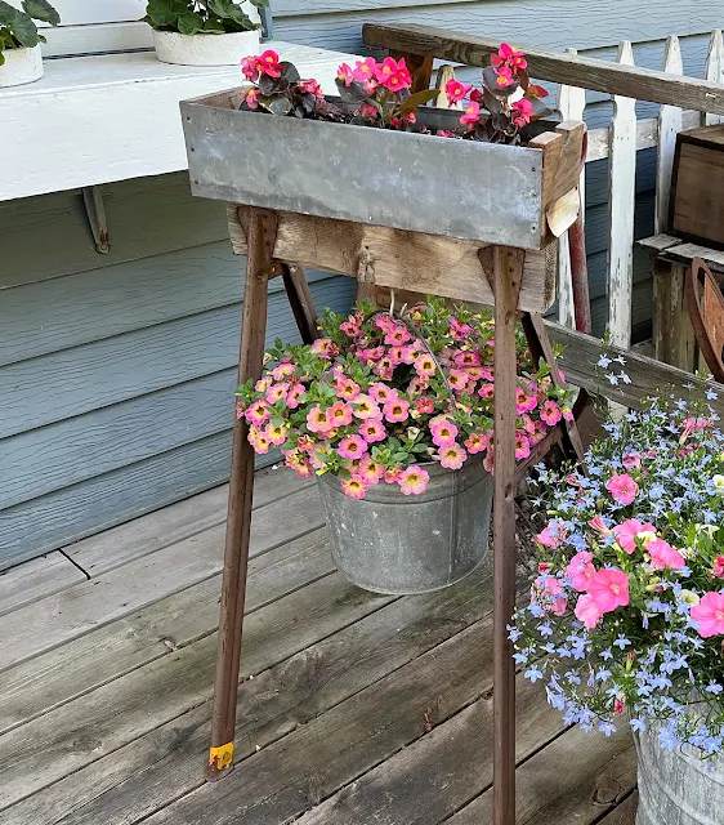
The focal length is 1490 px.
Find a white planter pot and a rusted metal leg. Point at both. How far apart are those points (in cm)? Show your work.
White planter pot: at (208, 45), depth ≈ 243.2 cm
Rusted metal leg: at (240, 499), depth ≈ 219.3 cm
Gap across the image ≈ 73.0 cm
Depth gap = 243.2 - 219.3 = 23.9 cm
Straight-line distance = √(gap across the image² + depth gap²) = √(73.0² + 23.9²) = 76.8 cm
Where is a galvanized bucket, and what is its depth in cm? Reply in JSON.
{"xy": [411, 530], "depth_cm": 239.7}
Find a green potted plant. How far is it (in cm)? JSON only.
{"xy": [400, 437], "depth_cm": 232.9}
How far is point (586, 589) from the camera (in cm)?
182.4
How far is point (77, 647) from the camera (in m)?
2.583
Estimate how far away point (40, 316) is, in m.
2.696
